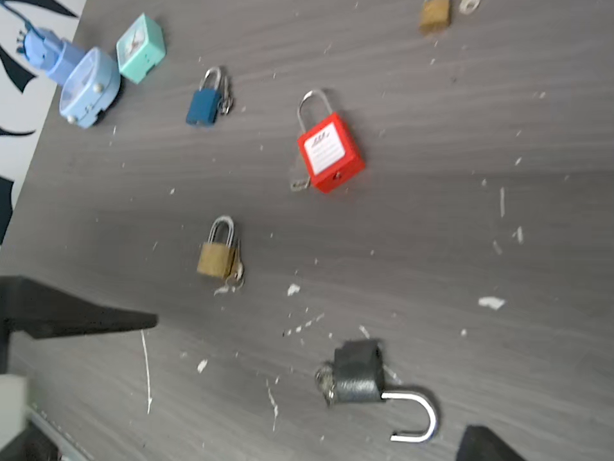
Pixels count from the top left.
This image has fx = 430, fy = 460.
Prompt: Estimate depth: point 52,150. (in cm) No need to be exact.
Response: About 64 cm.

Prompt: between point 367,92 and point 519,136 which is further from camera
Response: Point 367,92.

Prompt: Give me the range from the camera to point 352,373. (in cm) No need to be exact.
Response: About 28 cm.

